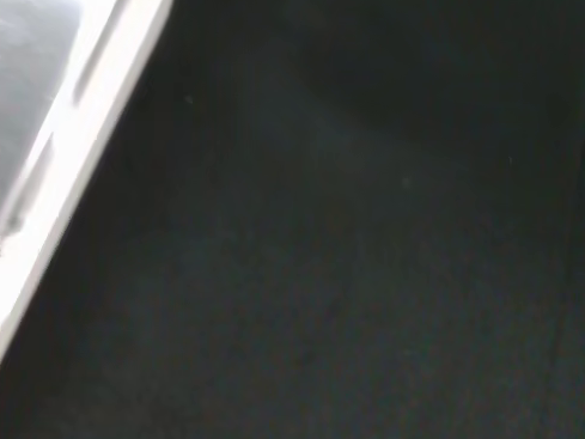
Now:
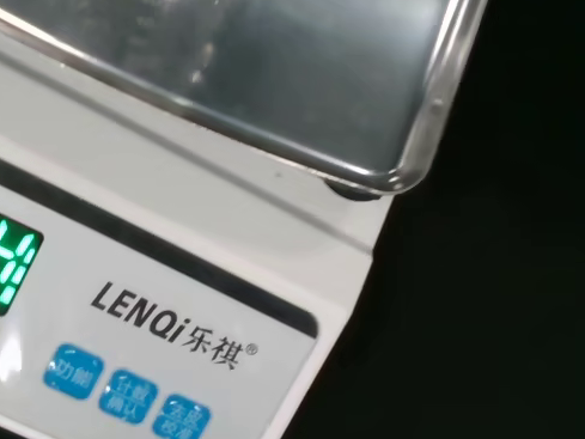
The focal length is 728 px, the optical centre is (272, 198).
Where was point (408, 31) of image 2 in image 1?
[22, 98]
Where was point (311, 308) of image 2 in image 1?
out of view
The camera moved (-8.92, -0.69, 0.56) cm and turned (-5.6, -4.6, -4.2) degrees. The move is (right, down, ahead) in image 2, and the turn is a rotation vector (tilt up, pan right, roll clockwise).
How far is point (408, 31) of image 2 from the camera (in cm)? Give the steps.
Match in image 1: (22, 98)
Lens distortion: small
Without the rotation = (22, 98) rotated by (5.6, 4.6, 4.2) degrees = (92, 12)
Parallax in x = 92 − 408 = -316 px
Pixels from centre = 92 − 272 = -180 px
Depth = (focal length × move right − pixels from centre × move ahead) / parallax = (728 × (-8.92) − (-180) × 0.56) / (-316) = (-6493.76 − (-100.8)) / (-316) = -6392.96 / (-316) = 20.2 cm
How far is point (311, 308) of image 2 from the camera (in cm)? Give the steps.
Match in image 1: out of view, so can't triangulate
Estimated depth ≈ 19.6 cm
